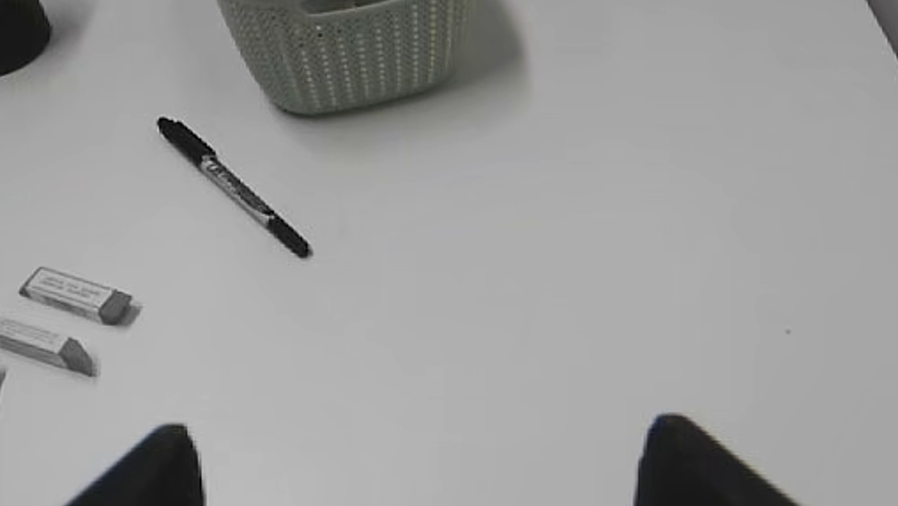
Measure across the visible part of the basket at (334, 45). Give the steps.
Real size ≈ 13.8 cm
Edge pixels: (223, 14), (471, 14)
Size in pixels = 471 - 223 = 248 px
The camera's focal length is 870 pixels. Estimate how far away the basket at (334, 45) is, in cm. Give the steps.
Distance from the camera = focal length * real size / size in pixels = 870 * 13.8 / 248 = 48.4 cm
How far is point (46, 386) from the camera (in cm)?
41.1
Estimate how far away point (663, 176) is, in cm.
47.2
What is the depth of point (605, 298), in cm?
42.4
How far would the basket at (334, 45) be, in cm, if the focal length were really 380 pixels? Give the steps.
Distance from the camera = focal length * real size / size in pixels = 380 * 13.8 / 248 = 21.1 cm
